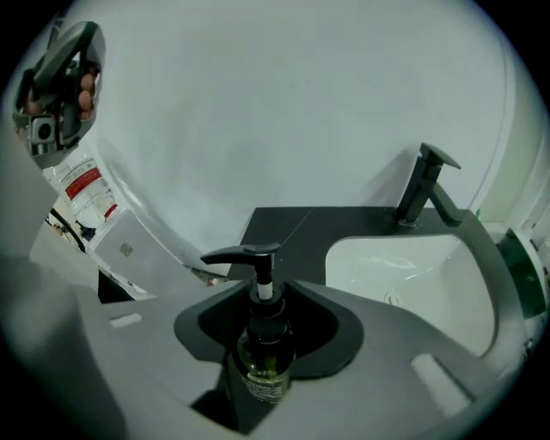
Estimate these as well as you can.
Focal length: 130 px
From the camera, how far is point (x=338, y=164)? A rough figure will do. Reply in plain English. Looking through the camera, point (x=338, y=164) is about 25 centimeters away.
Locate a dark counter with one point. (x=292, y=226)
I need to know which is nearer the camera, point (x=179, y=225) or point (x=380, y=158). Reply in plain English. Of point (x=380, y=158) and point (x=179, y=225), the one nearer the lens is point (x=380, y=158).
